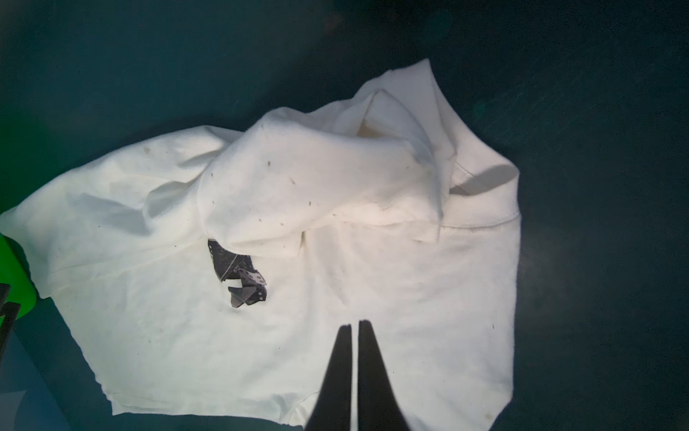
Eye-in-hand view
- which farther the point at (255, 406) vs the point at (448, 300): The point at (255, 406)
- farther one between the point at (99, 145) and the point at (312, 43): The point at (99, 145)
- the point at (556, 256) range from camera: 0.156 m
